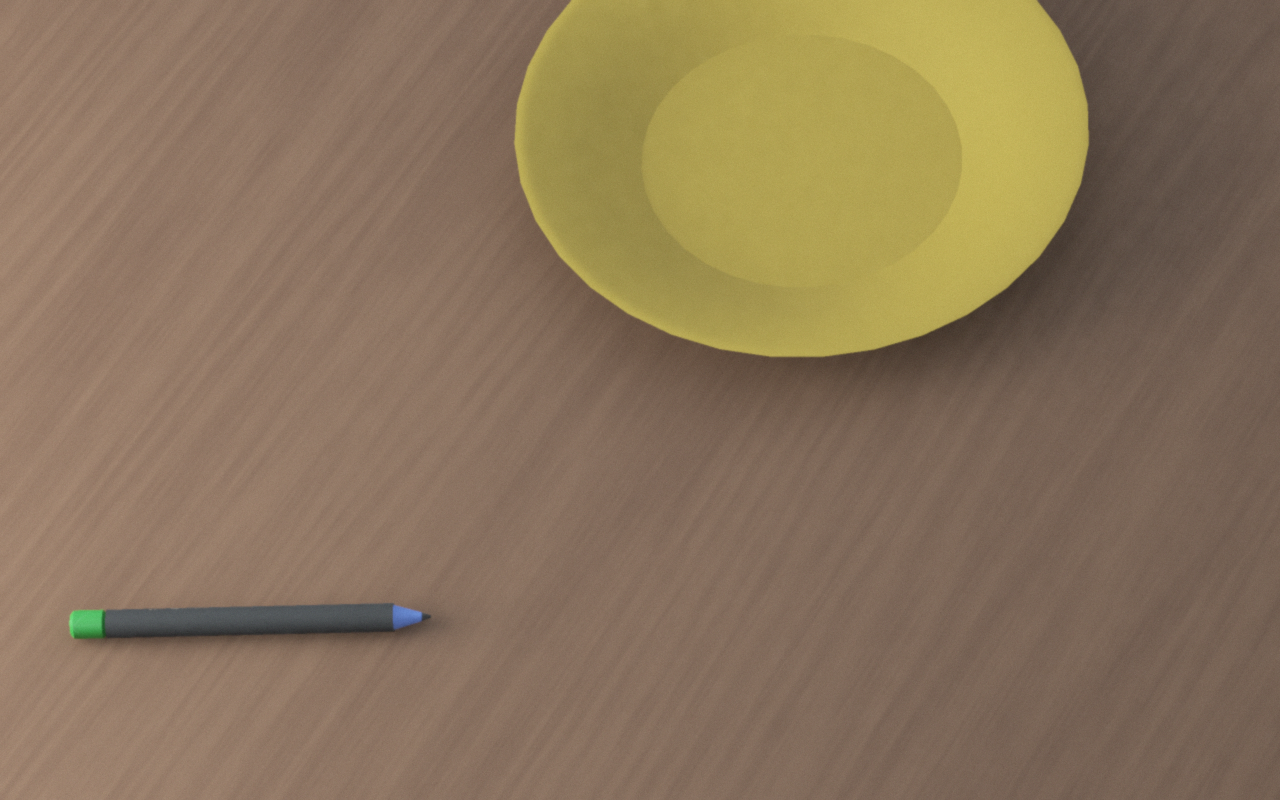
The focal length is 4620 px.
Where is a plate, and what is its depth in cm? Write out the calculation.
Pixel: (801, 161)
Edge pixels: (520, 178), (1081, 178)
Apparent span = 1081 - 520 = 561 px
Real span ≈ 16.6 cm
Depth = focal length × real span / apparent span = 4620 × 16.6 / 561 = 136.7 cm
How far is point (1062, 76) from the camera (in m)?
1.38
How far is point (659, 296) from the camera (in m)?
1.35
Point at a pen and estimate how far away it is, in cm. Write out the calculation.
Pixel: (241, 620)
Edge pixels: (70, 624), (430, 616)
Apparent span = √((430 - 70)² + (624 - 616)²) = 360 px
Real span ≈ 10.1 cm
Depth = focal length × real span / apparent span = 4620 × 10.1 / 360 = 129.6 cm
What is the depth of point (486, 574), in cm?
131.4
